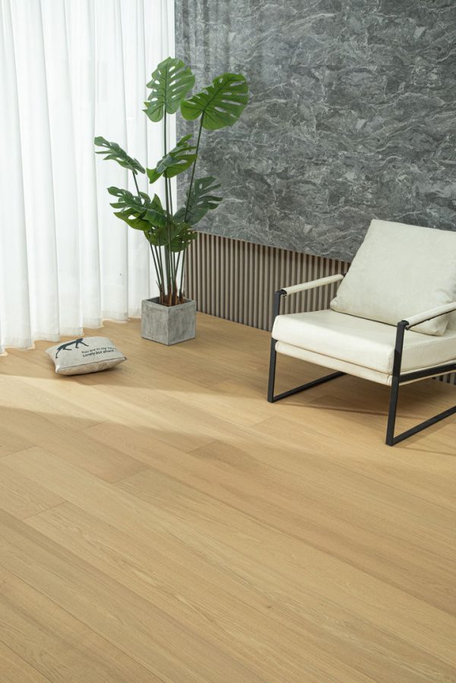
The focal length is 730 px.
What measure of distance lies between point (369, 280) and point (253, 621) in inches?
77.5

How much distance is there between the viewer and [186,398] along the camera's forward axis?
11.6 ft

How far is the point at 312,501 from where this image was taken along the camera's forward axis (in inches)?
103

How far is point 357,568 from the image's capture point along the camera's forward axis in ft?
7.32

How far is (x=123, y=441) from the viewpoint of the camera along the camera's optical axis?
3.05 meters

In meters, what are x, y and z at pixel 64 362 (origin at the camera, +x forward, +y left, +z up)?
(3.71, 0.82, -0.11)

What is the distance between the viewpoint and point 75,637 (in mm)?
1891

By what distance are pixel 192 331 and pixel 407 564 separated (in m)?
2.42

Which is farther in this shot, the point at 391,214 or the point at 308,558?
the point at 391,214

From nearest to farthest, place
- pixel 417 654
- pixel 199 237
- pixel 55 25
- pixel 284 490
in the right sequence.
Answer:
pixel 417 654 < pixel 284 490 < pixel 55 25 < pixel 199 237

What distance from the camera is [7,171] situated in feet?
12.7

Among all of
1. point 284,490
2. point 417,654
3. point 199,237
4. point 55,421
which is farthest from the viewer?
point 199,237

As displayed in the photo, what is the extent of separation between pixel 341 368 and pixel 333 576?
116cm

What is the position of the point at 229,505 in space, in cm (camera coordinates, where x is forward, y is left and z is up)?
(257, 0, -58)

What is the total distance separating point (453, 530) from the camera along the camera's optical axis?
2.45 meters

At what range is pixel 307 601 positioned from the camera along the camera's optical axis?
2.07 metres

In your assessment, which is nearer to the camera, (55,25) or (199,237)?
(55,25)

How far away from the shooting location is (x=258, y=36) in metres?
4.17

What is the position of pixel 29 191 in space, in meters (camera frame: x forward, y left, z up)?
(4.06, 1.10, 0.83)

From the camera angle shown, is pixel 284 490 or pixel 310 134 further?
pixel 310 134

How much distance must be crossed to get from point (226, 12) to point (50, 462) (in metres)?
2.89

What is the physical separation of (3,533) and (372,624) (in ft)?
3.87

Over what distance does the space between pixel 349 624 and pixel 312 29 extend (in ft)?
10.2
